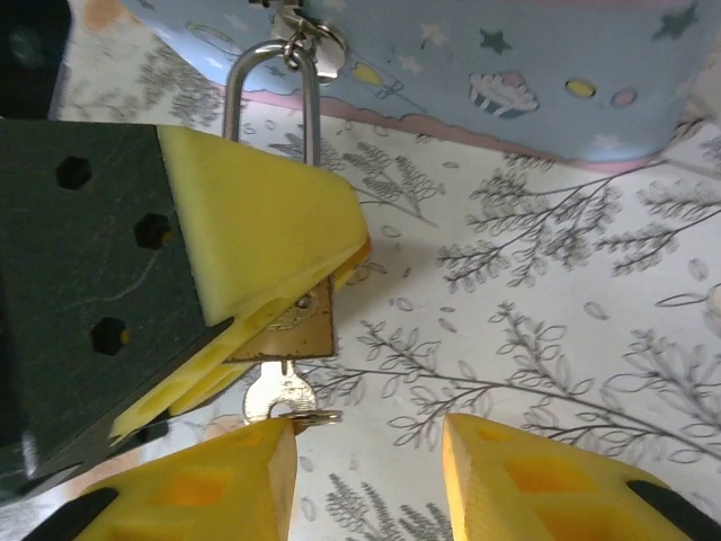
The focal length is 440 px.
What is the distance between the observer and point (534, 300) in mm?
115

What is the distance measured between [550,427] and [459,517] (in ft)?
0.125

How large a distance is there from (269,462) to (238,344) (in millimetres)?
22

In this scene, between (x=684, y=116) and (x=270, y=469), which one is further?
(x=684, y=116)

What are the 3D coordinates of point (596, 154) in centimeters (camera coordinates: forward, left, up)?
(11.3, -6.0, 3.0)

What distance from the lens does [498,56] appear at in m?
0.089

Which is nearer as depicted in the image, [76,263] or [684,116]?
[76,263]

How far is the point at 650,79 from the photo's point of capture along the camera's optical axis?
8.0 cm

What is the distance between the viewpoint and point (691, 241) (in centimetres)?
10.4

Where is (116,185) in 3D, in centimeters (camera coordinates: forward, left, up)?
(7.0, 4.0, 1.4)

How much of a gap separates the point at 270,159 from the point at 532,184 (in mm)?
77

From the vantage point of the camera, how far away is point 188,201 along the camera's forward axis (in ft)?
0.227

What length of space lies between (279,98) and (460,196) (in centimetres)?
8.4

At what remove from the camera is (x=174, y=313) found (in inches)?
2.61

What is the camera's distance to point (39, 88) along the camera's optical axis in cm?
11.7

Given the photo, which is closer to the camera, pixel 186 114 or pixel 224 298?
pixel 224 298

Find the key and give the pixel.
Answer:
(279, 397)

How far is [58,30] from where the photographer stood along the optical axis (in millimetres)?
120
